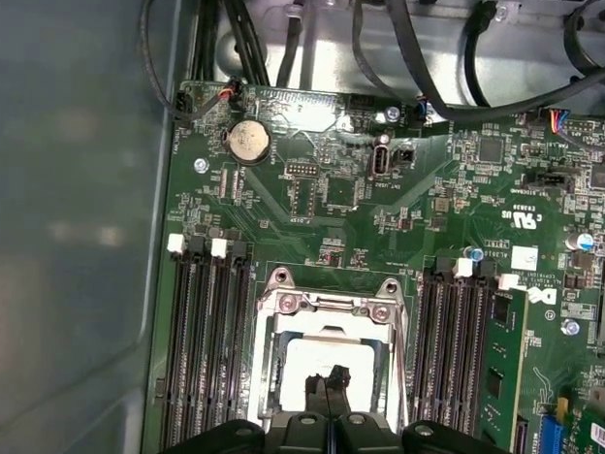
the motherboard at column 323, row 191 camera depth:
0.20m.
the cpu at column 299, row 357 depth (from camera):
0.19m.
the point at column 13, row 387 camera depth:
0.10m.
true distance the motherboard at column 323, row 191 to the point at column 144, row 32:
0.11m.
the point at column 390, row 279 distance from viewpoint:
0.20m.
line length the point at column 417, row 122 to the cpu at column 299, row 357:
0.13m.
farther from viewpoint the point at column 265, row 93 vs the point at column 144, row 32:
The point at column 265, row 93.
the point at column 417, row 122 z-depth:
0.20m.
